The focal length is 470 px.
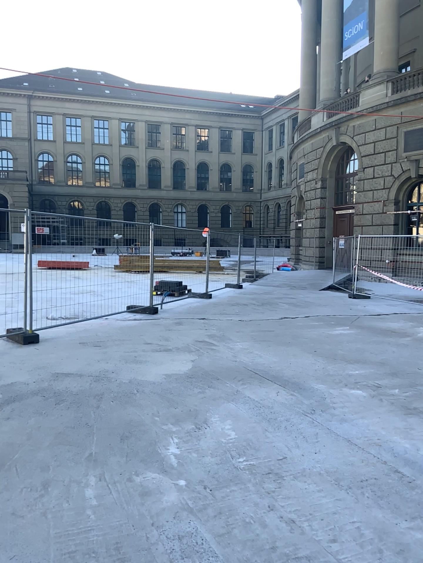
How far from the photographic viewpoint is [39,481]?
3000 millimetres

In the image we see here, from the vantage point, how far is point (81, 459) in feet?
10.9

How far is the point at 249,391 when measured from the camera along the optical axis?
16.0 ft

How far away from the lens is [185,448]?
11.6ft

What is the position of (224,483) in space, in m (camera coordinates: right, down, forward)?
(0.09, 1.36, 3.05)

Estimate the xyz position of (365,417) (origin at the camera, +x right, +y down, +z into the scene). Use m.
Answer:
(1.41, 1.30, 4.25)

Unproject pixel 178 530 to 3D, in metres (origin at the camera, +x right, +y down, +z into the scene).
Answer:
(-0.17, 1.39, 2.55)

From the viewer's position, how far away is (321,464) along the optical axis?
11.0 feet

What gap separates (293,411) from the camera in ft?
14.3

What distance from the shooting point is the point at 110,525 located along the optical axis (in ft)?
8.44

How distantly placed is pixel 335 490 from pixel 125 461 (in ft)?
4.69

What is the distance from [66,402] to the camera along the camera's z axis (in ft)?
14.3

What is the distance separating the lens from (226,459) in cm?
338

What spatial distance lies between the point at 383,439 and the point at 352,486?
2.83 feet
